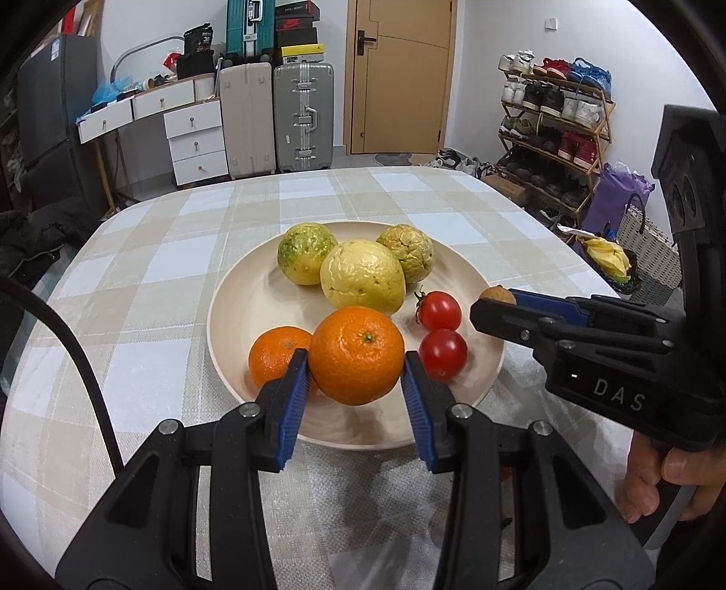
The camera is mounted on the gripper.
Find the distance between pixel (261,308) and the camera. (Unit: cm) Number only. 23.0
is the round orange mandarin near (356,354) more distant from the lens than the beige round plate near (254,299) no
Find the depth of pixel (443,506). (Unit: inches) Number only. 4.7
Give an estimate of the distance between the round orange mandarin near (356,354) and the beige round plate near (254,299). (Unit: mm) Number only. 156
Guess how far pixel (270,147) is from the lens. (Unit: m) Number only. 1.746
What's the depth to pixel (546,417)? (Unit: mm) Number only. 158
